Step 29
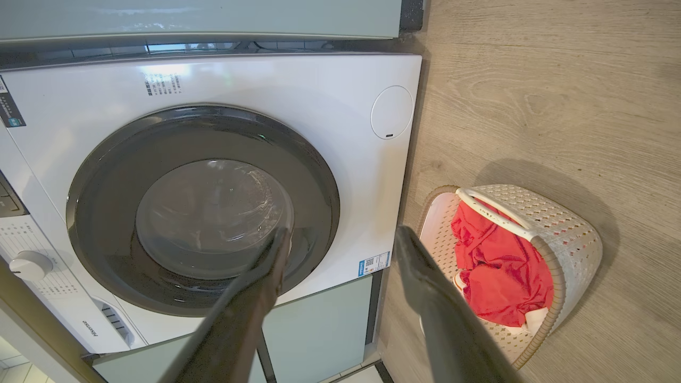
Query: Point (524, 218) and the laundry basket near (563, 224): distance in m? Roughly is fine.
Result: 0.06 m.
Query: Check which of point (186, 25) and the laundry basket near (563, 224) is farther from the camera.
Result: Point (186, 25).
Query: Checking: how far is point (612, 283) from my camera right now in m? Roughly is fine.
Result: 0.33 m.
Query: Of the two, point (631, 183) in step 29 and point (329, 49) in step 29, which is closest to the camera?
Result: Point (631, 183) in step 29.
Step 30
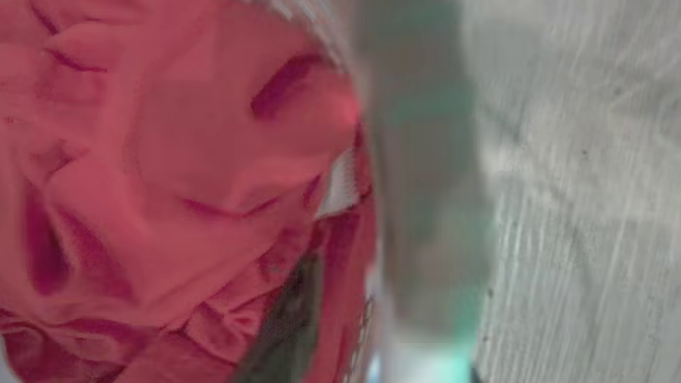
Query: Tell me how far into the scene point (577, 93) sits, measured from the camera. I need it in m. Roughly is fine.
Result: 0.18 m.
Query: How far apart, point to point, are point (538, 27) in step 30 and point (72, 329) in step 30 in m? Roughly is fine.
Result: 0.27 m.
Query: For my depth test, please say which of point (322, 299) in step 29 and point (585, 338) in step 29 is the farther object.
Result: Point (322, 299) in step 29.
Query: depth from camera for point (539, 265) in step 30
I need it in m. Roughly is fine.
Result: 0.19 m.
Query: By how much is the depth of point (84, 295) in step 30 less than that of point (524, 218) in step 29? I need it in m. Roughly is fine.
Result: 0.15 m.
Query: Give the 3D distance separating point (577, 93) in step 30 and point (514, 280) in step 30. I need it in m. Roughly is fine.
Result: 0.10 m.
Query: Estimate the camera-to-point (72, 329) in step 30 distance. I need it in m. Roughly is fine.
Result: 0.19 m.
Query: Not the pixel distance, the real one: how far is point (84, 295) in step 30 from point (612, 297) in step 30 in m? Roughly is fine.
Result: 0.25 m.
